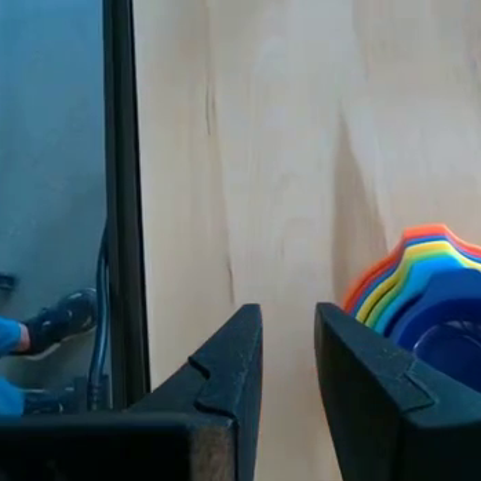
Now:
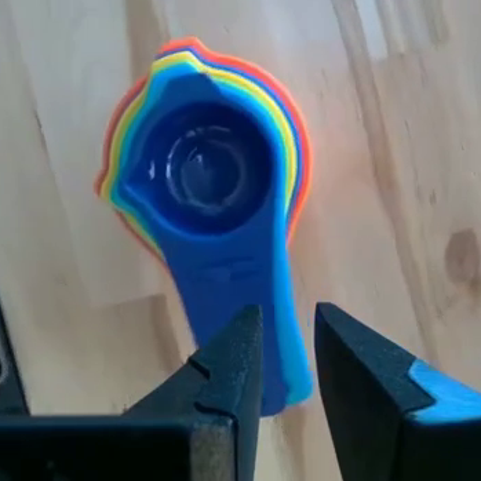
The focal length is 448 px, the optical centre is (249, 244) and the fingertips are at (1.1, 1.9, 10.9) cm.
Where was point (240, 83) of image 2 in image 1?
out of view
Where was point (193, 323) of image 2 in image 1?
out of view
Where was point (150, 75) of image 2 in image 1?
[403, 259]
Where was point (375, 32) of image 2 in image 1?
out of view
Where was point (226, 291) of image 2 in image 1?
out of view
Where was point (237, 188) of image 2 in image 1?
out of view
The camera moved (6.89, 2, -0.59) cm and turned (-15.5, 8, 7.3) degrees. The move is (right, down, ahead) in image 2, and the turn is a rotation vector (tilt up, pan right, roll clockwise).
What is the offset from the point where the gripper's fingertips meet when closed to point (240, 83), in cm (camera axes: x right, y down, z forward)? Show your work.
Match in image 1: out of view, so can't triangulate
Depth by eye ~ 16.5 cm
Right of the camera = (x - centre x) * depth / focal length = (240 - 249) * 16.5 / 448 = -0.3 cm
Down from the camera = (y - centre y) * depth / focal length = (83 - 244) * 16.5 / 448 = -5.9 cm
From the fingertips = (right, down, depth) - fingertips = (-0.3, -5.9, 16.5) - (1.1, 1.9, 10.9) = (-1.4, -7.8, 5.6) cm
If I closed now, would that point be between the fingertips? no
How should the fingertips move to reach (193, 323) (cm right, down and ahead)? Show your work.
Match in image 1: out of view, so can't triangulate
Depth by eye ~ 17.0 cm
Right of the camera = (x - centre x) * depth / focal length = (193 - 249) * 17.0 / 448 = -2.1 cm
Down from the camera = (y - centre y) * depth / focal length = (323 - 244) * 17.0 / 448 = 3.0 cm
From the fingertips = (right, down, depth) - fingertips = (-2.1, 3.0, 17.0) - (1.1, 1.9, 10.9) = (-3.2, 1.1, 6.1) cm
If I closed now, would that point be between the fingertips? no
